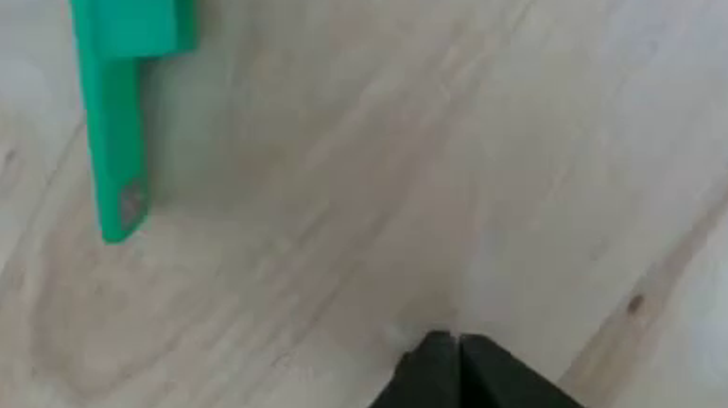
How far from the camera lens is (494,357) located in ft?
0.300

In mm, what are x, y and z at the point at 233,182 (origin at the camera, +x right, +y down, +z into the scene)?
(-20, -3, 97)

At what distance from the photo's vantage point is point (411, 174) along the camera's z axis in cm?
10.0

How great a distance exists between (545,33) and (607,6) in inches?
0.42

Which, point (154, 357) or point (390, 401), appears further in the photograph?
point (154, 357)

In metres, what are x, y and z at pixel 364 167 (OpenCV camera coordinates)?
(0.000, -0.006, 0.099)

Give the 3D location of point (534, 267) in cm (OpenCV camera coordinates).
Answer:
(3.0, 1.1, 10.7)

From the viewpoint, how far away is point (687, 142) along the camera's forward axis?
0.103m

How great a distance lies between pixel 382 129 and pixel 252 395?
5.3cm

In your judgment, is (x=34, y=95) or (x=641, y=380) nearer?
(x=34, y=95)

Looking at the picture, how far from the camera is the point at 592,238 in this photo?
0.106m

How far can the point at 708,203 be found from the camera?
4.20 inches

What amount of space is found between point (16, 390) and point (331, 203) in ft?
0.204

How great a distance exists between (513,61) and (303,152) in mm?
36

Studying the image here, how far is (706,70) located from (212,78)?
7.9 centimetres

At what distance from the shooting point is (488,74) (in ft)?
0.316

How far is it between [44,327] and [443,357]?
65mm

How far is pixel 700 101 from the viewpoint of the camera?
10.1 cm

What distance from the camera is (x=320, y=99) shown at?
95mm

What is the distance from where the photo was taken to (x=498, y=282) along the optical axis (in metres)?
0.107
